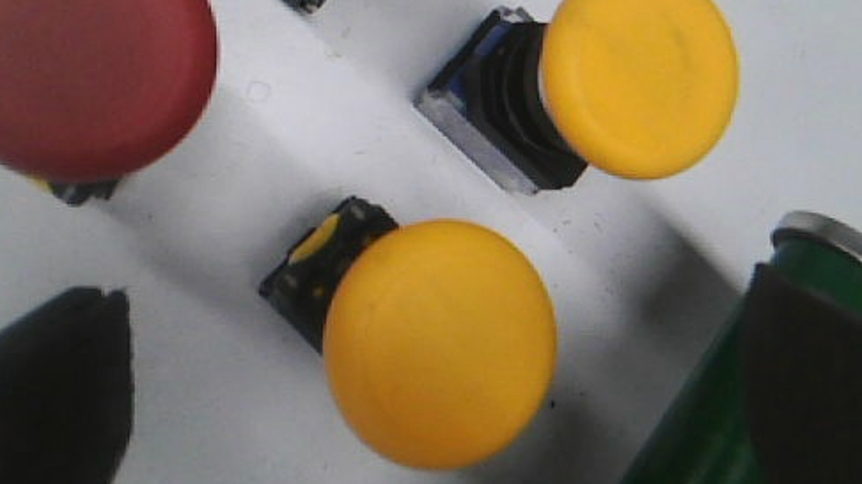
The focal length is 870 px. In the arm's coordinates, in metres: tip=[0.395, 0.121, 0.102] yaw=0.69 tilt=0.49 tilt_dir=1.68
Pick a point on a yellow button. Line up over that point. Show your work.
Yellow button: at (440, 334)
Going straight down, the gripper lands at: (397, 365)
Gap right in the image ≈ 0.006 m
Gap up in the image ≈ 0.004 m
Image right, in the arm's axes = (cos(yaw), sin(yaw)) = (cos(0.69), sin(0.69)) = (0.771, 0.637)
Image up, in the arm's axes = (-sin(yaw), cos(yaw)) = (-0.637, 0.771)
Move = gap right · image right + gap up · image up = 0.006 · (0.771, 0.637) + 0.004 · (-0.637, 0.771) = (0.002, 0.007) m
Goal = tip + move = (0.395, 0.121) + (0.002, 0.007) = (0.397, 0.128) m
Distance to move = √(0.002² + 0.007²) = 0.007 m
Lined up already (within 0.02 m)? 0.007 < 0.02, so yes
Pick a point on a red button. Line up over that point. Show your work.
Red button: at (73, 32)
Going straight down, the gripper lands at: (397, 365)
Gap right in the image ≈ -0.049 m
Gap up in the image ≈ 0.047 m
Image right, in the arm's axes = (cos(yaw), sin(yaw)) = (cos(0.69), sin(0.69)) = (0.771, 0.637)
Image up, in the arm's axes = (-sin(yaw), cos(yaw)) = (-0.637, 0.771)
Move = gap right · image right + gap up · image up = -0.049 · (0.771, 0.637) + 0.047 · (-0.637, 0.771) = (-0.068, 0.005) m
Goal = tip + move = (0.395, 0.121) + (-0.068, 0.005) = (0.327, 0.126) m
Distance to move = √((-0.068)² + 0.005²) = 0.068 m
Lined up already (within 0.02 m)? 0.068 ≥ 0.02, so no
